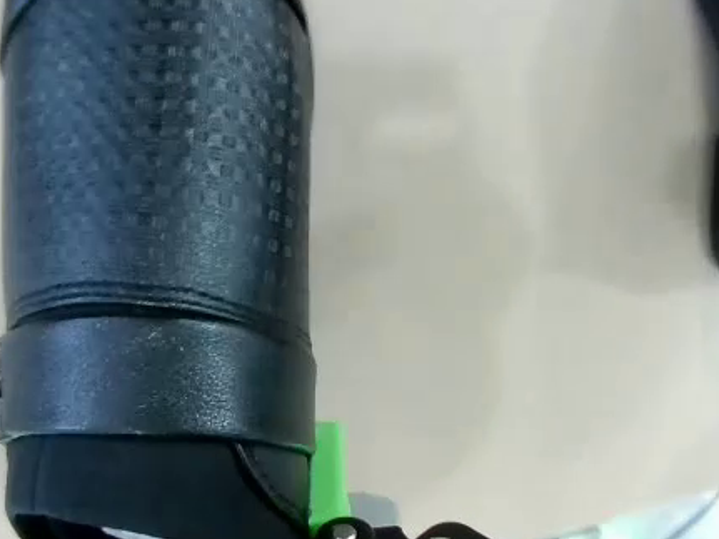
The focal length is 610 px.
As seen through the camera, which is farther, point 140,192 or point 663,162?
point 663,162

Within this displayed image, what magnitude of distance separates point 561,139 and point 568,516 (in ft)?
0.679

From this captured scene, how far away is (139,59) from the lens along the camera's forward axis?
0.100m

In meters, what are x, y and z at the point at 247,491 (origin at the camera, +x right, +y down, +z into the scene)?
(-0.018, 0.037, 0.096)

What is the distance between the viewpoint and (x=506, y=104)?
0.816 feet

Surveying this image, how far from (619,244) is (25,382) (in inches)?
10.25

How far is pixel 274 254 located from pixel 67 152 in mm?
42

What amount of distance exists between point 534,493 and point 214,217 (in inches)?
10.61

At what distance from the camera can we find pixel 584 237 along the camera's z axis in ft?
0.888

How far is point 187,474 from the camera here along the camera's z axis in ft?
0.295

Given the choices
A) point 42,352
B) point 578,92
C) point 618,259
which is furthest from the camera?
point 618,259

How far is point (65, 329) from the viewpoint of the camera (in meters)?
0.091

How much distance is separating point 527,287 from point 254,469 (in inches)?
7.93

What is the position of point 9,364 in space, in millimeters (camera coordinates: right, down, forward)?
(-62, 17, 95)

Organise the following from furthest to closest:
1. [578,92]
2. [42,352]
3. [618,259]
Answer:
[618,259] → [578,92] → [42,352]

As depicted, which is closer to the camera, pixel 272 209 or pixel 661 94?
pixel 272 209

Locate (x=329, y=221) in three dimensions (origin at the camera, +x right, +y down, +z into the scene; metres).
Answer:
(-0.012, -0.020, 0.251)

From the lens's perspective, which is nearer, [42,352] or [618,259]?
[42,352]

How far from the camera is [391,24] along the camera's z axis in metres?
0.233

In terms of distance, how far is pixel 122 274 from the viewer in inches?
3.70

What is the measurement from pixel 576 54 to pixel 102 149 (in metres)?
0.219

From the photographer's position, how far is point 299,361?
110 mm

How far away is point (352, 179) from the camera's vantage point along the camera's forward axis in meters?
0.248
